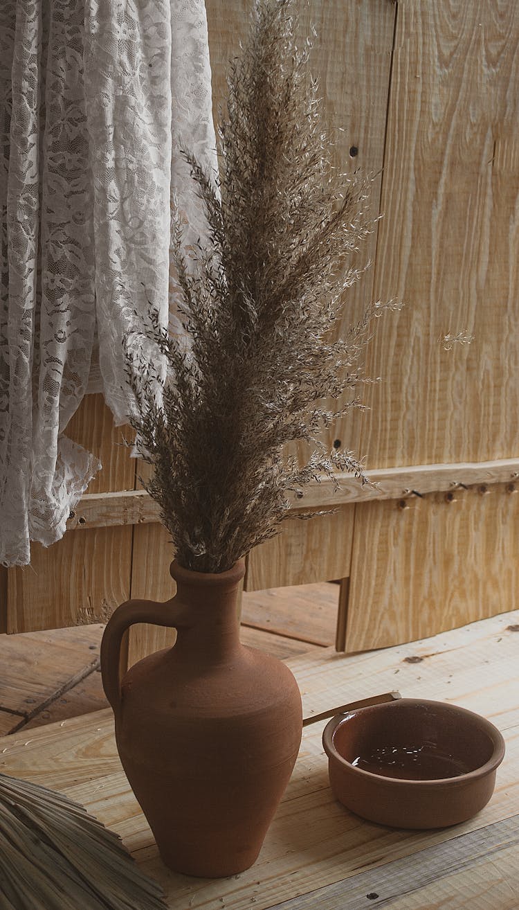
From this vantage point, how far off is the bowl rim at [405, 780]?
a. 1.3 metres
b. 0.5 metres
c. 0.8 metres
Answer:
a. 1.3 metres
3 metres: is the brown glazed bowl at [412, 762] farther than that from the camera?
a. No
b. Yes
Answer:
a. No
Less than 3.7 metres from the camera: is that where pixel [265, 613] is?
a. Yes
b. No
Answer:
a. Yes
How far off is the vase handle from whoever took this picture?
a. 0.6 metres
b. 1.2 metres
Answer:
b. 1.2 metres
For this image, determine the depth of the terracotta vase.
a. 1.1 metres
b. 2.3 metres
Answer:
a. 1.1 metres
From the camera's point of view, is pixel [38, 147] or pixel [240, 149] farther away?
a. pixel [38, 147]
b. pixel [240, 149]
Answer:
a. pixel [38, 147]
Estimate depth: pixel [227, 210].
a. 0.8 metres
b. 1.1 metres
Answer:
b. 1.1 metres
